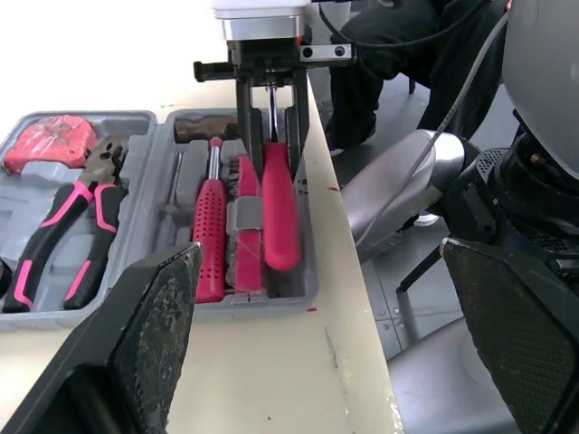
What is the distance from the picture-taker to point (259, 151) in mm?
228

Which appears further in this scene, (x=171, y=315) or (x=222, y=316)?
(x=222, y=316)

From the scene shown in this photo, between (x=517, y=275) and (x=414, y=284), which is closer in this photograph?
(x=517, y=275)

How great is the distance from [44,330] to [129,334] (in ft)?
0.62

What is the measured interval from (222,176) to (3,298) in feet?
0.51

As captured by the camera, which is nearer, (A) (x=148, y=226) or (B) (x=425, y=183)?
(A) (x=148, y=226)

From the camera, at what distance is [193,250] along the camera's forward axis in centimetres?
9.6

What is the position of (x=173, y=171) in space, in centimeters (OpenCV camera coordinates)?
(-8.9, -3.6, 27.0)

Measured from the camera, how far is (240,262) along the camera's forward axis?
218 millimetres

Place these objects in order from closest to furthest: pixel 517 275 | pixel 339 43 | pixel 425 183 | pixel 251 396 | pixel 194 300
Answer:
1. pixel 517 275
2. pixel 194 300
3. pixel 251 396
4. pixel 339 43
5. pixel 425 183

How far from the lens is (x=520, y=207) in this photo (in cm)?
27.9

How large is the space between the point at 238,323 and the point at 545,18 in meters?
0.24

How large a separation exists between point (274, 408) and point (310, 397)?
0.02 meters

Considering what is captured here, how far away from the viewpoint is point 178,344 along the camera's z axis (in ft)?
0.27

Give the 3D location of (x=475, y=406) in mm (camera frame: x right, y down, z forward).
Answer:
(140, 142, 268)

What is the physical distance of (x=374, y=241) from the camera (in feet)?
1.54

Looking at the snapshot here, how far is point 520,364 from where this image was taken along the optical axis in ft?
0.23

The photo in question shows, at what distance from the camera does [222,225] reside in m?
0.24

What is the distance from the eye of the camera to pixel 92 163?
26.7cm

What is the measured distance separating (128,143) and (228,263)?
0.15 m

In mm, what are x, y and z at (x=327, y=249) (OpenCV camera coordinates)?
(25, 21, 246)

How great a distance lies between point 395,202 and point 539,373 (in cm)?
36.0

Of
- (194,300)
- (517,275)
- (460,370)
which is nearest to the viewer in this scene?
(517,275)
